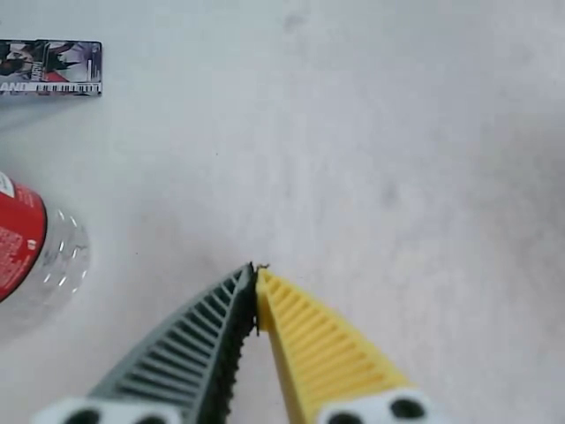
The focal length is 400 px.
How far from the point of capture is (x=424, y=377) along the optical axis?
15.7 cm

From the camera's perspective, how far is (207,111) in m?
0.244

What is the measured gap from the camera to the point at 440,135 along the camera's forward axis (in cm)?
20.2

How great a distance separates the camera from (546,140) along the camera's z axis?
0.620 ft

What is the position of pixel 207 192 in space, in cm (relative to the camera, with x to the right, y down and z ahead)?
(-4.1, -1.1, 21.8)

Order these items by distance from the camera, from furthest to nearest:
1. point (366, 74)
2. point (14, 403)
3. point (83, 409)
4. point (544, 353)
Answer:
point (366, 74) > point (14, 403) > point (544, 353) > point (83, 409)

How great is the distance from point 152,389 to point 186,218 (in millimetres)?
138

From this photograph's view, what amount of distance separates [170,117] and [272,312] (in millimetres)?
176

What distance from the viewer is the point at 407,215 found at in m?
0.187

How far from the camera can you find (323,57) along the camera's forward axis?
24.3 cm

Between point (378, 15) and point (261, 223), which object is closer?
point (261, 223)

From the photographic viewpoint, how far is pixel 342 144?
213 millimetres

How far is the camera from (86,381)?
186 millimetres

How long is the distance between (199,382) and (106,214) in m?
0.168

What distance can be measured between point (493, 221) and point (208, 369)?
0.145 metres

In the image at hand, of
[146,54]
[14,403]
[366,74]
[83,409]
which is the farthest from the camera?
[146,54]

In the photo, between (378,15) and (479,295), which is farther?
(378,15)

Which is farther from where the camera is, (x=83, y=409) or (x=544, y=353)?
(x=544, y=353)

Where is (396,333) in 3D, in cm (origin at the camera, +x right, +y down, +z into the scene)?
(4.7, 5.0, 16.6)

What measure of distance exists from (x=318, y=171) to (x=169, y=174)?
0.086m

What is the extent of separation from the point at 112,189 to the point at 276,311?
0.530 feet

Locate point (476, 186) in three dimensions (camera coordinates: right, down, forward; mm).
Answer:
(90, -12, 186)

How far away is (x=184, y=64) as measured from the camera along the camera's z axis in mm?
268
